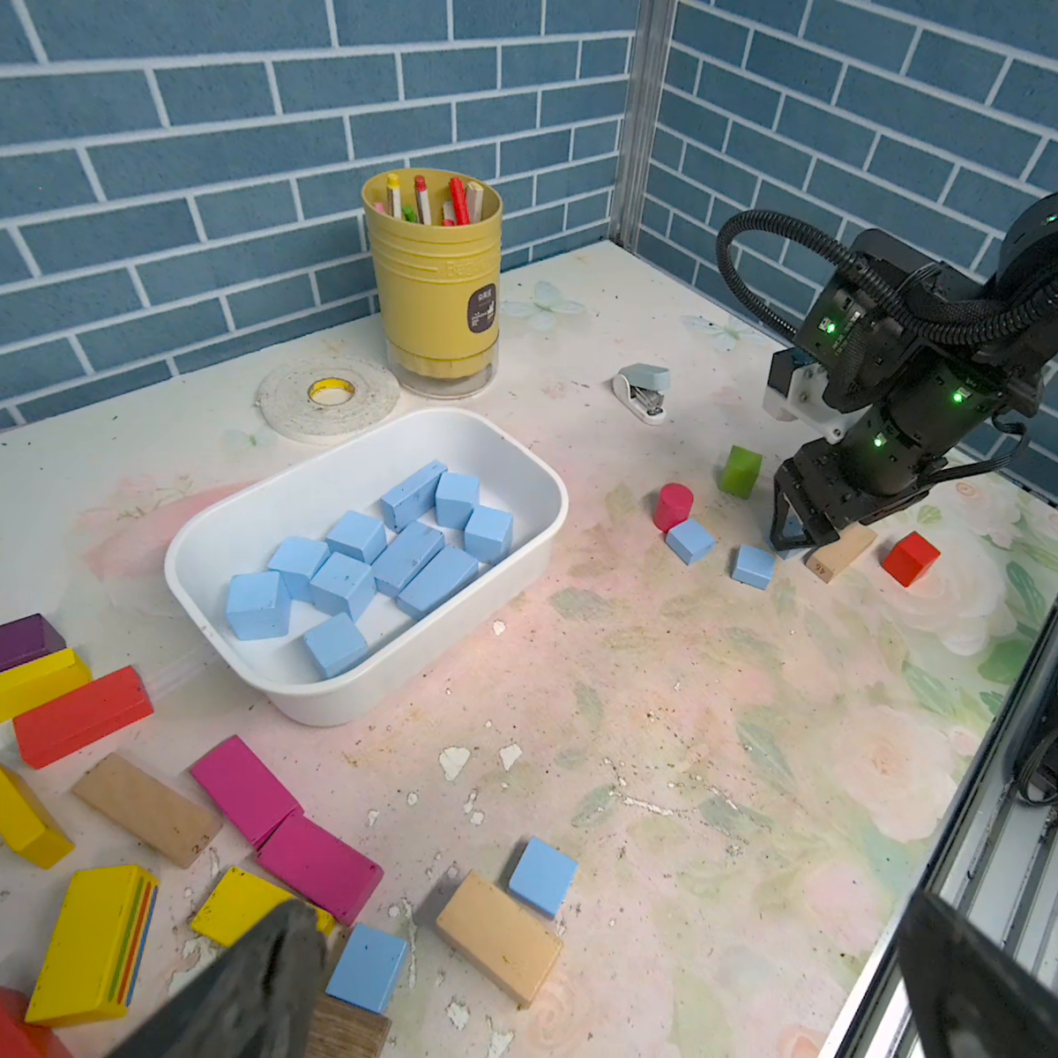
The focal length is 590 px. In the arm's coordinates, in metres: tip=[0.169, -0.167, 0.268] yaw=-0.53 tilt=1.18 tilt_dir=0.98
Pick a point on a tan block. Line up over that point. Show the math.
Tan block: pixel (487, 923)
Spot straight below the gripper: (524, 1042)
Offset right in the image ≈ -0.024 m
Offset up in the image ≈ 0.043 m
Image right, in the arm's axes = (cos(yaw), sin(yaw)) = (cos(-0.53), sin(-0.53)) = (0.863, -0.506)
Image up, in the arm's axes = (-sin(yaw), cos(yaw)) = (0.506, 0.863)
Move = offset right · image right + offset up · image up = -0.024 · (0.863, -0.506) + 0.043 · (0.506, 0.863) = (0.001, 0.049) m
Goal = tip + move = (0.169, -0.167) + (0.001, 0.049) = (0.170, -0.118) m
Length of the move = √(0.001² + 0.049²) = 0.049 m
Lined up to begin with (within 0.02 m)? 0.049 ≥ 0.02, so no
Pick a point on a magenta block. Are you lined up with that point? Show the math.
Magenta block: pixel (228, 773)
Spot straight below the gripper: (524, 1042)
Offset right in the image ≈ -0.177 m
Offset up in the image ≈ 0.112 m
Image right, in the arm's axes = (cos(yaw), sin(yaw)) = (cos(-0.53), sin(-0.53)) = (0.863, -0.506)
Image up, in the arm's axes = (-sin(yaw), cos(yaw)) = (0.506, 0.863)
Move = offset right · image right + offset up · image up = -0.177 · (0.863, -0.506) + 0.112 · (0.506, 0.863) = (-0.096, 0.186) m
Goal = tip + move = (0.169, -0.167) + (-0.096, 0.186) = (0.073, 0.019) m
Length of the move = √((-0.096)² + 0.186²) = 0.209 m
Lined up (within 0.02 m)? 0.209 ≥ 0.02, so no
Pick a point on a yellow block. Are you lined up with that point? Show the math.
Yellow block: pixel (22, 821)
Spot straight below the gripper: (524, 1042)
Offset right in the image ≈ -0.260 m
Offset up in the image ≈ 0.080 m
Image right, in the arm's axes = (cos(yaw), sin(yaw)) = (cos(-0.53), sin(-0.53)) = (0.863, -0.506)
Image up, in the arm's axes = (-sin(yaw), cos(yaw)) = (0.506, 0.863)
Move = offset right · image right + offset up · image up = -0.260 · (0.863, -0.506) + 0.080 · (0.506, 0.863) = (-0.184, 0.201) m
Goal = tip + move = (0.169, -0.167) + (-0.184, 0.201) = (-0.015, 0.034) m
Length of the move = √((-0.184)² + 0.201²) = 0.273 m
Lined up (within 0.02 m)? 0.273 ≥ 0.02, so no
